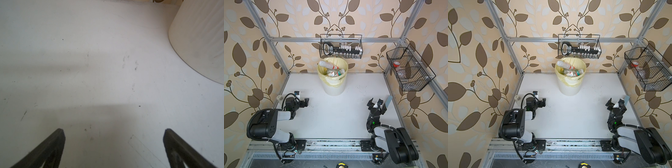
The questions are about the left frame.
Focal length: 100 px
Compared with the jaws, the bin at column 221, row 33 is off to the right.
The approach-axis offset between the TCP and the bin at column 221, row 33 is 4 in.
